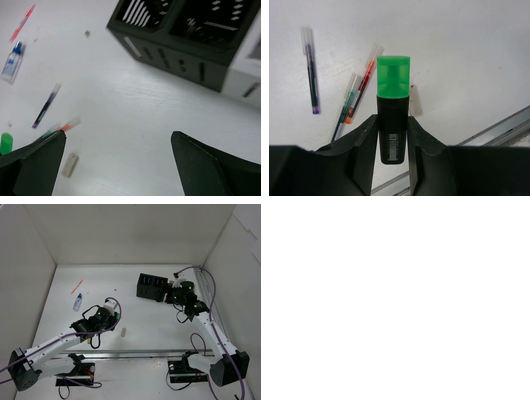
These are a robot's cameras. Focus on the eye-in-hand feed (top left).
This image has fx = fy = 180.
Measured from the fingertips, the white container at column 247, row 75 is 164 millimeters away.
